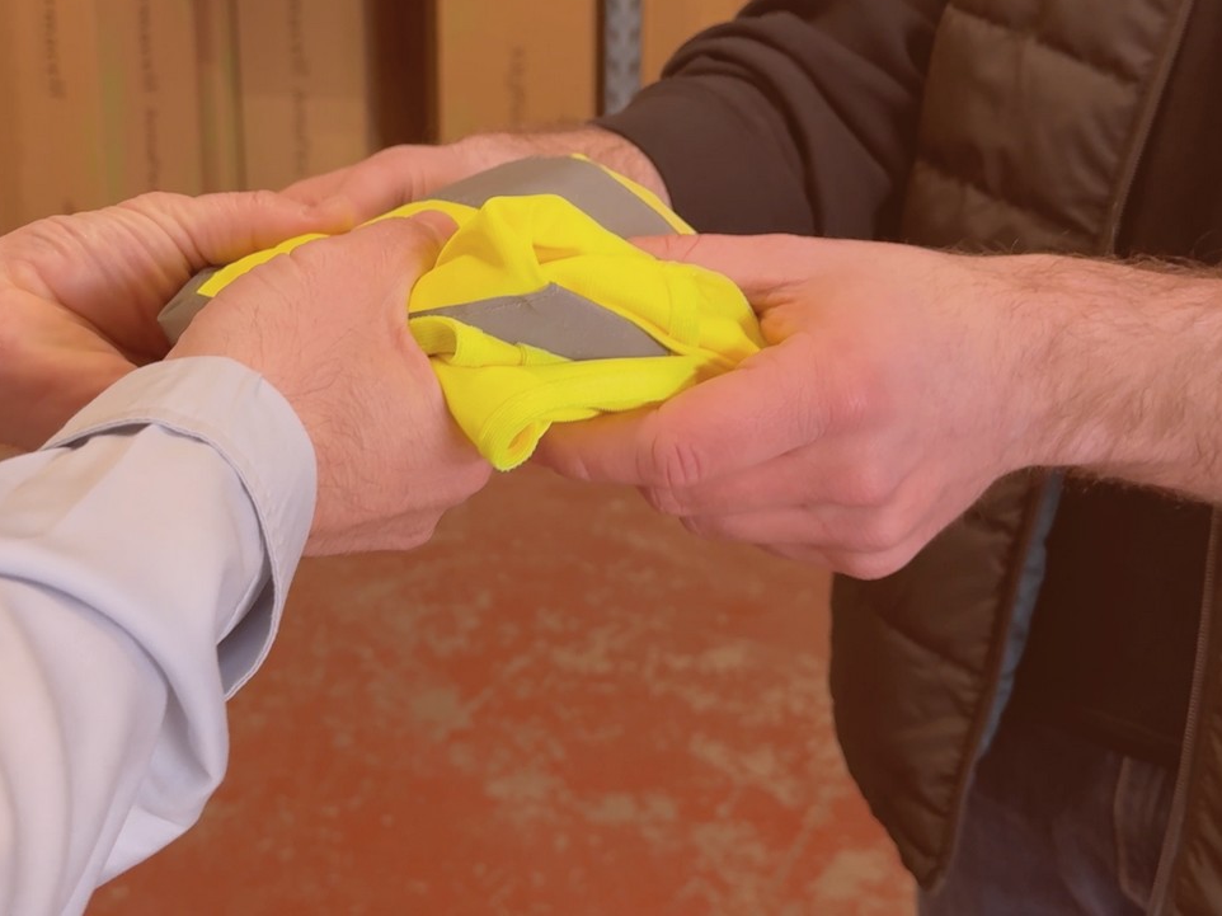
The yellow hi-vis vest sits 77.3 centimetres from the camera.
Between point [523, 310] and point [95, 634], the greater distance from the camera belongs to point [523, 310].
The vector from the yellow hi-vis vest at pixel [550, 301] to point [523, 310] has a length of 1.0 centimetres.
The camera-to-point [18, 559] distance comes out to 62.8 centimetres.
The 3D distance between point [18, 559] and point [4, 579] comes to 0.7 centimetres.
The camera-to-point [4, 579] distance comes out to 62.9 centimetres.
